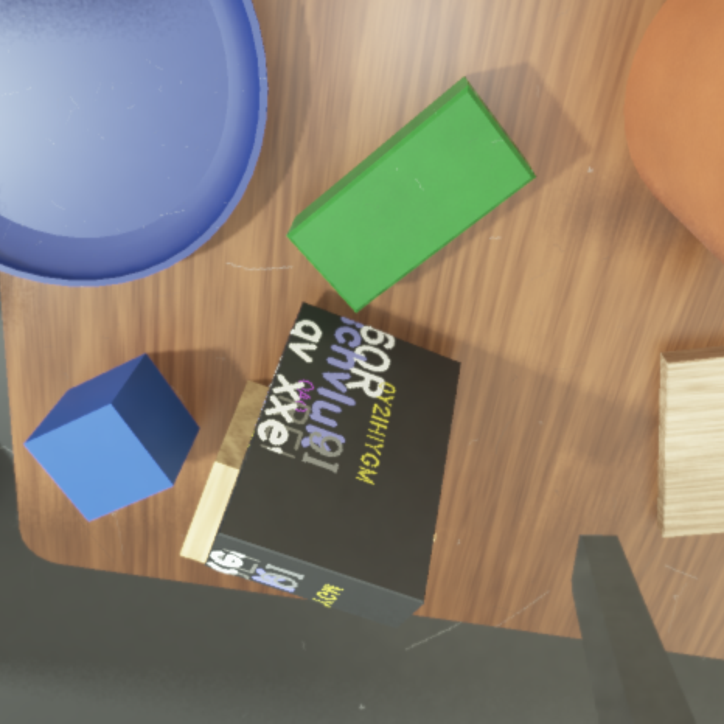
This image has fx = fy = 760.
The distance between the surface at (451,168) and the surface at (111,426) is 5.2in.
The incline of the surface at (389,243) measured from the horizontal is 0°.
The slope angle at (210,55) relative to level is 0°.
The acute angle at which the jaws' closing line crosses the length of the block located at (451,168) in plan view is 39°.
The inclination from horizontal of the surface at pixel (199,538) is 0°.
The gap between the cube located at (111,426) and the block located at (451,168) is 3.0in.
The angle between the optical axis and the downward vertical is 28°.
